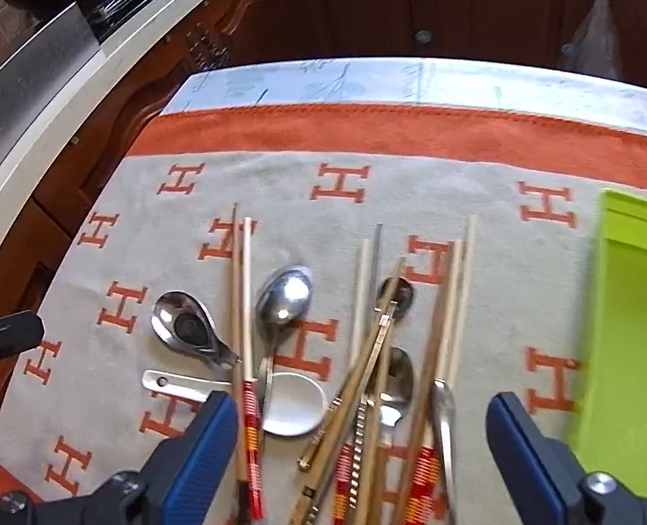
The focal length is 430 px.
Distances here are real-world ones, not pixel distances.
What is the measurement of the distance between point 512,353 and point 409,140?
21.7cm

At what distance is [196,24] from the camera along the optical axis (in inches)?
24.66

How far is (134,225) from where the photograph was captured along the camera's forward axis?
396mm

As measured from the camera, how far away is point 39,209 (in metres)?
0.422

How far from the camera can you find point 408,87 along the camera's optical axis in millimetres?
427

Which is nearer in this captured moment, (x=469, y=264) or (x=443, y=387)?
(x=443, y=387)

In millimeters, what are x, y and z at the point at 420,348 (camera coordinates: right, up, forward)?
(63, -56, 264)

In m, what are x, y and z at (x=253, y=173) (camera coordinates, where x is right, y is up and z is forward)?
(-0.068, 0.085, 0.394)

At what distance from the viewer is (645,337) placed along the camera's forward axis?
0.224 meters

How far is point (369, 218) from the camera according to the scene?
33.2cm

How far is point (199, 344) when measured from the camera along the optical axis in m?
0.303

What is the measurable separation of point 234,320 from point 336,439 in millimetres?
116

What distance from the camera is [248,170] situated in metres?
0.397

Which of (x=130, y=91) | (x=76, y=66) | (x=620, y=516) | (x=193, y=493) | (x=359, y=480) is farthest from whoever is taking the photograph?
(x=130, y=91)

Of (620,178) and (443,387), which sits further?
(620,178)

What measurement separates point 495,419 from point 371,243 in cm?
22.4

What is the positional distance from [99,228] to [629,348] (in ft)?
1.619

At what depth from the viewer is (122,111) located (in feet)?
1.729

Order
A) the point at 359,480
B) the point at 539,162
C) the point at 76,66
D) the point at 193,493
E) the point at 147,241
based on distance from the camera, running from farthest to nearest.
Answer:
1. the point at 76,66
2. the point at 147,241
3. the point at 539,162
4. the point at 359,480
5. the point at 193,493

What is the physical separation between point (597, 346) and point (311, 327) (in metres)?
0.186

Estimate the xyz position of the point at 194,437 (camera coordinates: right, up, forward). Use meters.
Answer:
(-0.032, -0.042, 0.092)

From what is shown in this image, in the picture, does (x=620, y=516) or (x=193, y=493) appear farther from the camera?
(x=193, y=493)

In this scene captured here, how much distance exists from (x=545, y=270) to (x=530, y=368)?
3.03 inches
